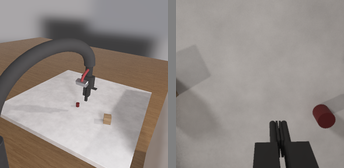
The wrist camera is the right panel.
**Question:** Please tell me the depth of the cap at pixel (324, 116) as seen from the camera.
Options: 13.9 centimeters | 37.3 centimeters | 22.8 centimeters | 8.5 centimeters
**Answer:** 22.8 centimeters

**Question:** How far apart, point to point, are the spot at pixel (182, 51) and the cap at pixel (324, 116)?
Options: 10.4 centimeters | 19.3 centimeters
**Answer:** 19.3 centimeters

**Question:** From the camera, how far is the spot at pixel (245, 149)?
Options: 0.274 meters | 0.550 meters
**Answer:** 0.274 meters

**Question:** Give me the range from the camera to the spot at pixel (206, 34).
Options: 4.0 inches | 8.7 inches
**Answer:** 8.7 inches

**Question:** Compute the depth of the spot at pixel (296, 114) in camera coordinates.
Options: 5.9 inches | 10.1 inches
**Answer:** 10.1 inches

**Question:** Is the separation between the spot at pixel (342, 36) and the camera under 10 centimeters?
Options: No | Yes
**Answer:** No

